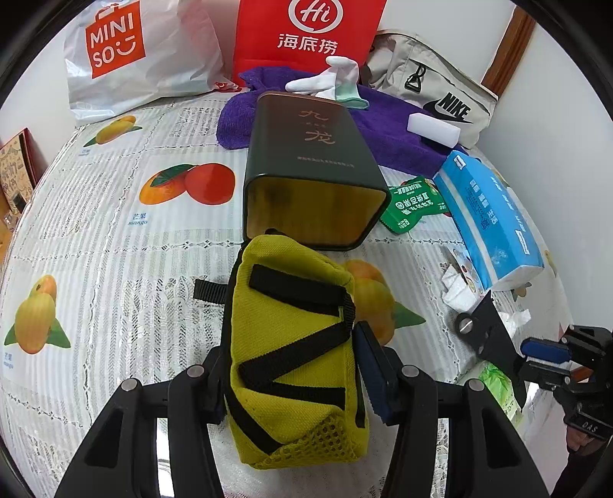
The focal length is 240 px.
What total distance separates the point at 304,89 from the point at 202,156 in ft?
0.552

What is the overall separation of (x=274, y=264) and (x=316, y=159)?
5.9 cm

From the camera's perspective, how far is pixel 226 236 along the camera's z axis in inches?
5.99

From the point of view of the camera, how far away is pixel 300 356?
0.296 ft

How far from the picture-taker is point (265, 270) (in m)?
0.104

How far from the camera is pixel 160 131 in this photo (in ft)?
0.652

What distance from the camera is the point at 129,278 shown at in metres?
0.121

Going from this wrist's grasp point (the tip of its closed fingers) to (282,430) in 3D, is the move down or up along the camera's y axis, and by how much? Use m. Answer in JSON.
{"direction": "down", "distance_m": 0.020}

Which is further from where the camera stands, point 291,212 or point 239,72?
point 239,72

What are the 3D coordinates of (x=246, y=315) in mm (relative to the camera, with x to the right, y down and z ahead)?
(-22, 20, 90)

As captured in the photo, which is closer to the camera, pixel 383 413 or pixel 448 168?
pixel 383 413

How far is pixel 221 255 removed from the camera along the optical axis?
14.4cm

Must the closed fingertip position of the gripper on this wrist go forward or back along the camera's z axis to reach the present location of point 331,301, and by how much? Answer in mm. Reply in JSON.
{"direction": "back", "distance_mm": 19}

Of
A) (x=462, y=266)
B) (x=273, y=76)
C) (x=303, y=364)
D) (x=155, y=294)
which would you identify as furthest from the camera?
(x=273, y=76)

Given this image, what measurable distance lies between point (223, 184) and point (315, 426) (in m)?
0.176

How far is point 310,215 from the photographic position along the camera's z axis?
0.426 ft

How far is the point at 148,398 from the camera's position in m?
0.061

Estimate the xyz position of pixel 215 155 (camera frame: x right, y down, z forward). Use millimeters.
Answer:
(-80, -102, 191)

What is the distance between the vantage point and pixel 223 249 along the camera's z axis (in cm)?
14.7

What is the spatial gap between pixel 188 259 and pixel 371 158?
13.0cm

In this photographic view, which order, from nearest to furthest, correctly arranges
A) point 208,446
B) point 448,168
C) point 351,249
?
point 208,446, point 351,249, point 448,168

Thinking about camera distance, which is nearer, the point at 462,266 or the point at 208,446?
the point at 208,446

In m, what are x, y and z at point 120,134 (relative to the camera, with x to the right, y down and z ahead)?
(-0.221, -0.160, 0.187)

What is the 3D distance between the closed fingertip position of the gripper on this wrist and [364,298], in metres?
0.048

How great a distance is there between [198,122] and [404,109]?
13.82 inches

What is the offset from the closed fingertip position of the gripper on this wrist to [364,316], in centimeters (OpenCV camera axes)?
(4.0, -0.2, 1.3)

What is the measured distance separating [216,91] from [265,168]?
301 mm
